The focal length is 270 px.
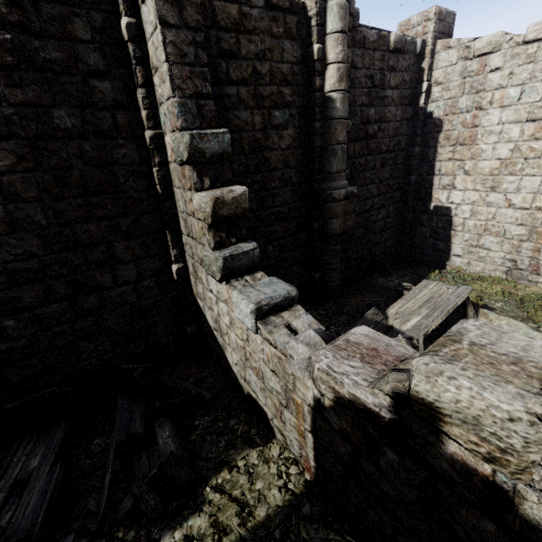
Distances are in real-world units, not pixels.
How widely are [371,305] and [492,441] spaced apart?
21.2 feet

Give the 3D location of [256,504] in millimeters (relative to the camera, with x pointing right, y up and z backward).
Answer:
(-196, -3087, -3586)

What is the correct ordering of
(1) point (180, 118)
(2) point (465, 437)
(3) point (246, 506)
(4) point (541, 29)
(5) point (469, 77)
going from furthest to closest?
1. (5) point (469, 77)
2. (4) point (541, 29)
3. (1) point (180, 118)
4. (3) point (246, 506)
5. (2) point (465, 437)

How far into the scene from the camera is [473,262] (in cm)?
966

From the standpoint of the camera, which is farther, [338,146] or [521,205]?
[521,205]

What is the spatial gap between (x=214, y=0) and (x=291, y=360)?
6.89m

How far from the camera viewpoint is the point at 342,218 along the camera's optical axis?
313 inches

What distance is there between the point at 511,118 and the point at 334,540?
10848mm

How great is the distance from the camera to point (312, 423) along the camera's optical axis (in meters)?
3.32

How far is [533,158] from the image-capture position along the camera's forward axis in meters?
7.67

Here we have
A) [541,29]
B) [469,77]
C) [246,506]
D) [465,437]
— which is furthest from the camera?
[469,77]

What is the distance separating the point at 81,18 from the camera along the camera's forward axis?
4367mm

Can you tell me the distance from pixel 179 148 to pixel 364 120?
21.5ft

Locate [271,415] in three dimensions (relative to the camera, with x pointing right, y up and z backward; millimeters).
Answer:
(7, -2314, -4344)

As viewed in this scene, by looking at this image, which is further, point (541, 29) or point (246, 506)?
point (541, 29)

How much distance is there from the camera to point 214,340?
5.95 m

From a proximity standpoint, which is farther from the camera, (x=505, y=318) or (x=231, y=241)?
(x=505, y=318)

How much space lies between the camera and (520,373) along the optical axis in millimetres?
1643

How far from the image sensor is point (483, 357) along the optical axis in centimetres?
179

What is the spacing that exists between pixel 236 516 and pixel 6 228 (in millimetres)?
5638

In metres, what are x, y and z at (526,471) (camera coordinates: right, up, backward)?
(1.38, -1.09, -1.47)

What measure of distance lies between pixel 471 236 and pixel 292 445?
9.42 metres

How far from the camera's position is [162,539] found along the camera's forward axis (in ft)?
10.9
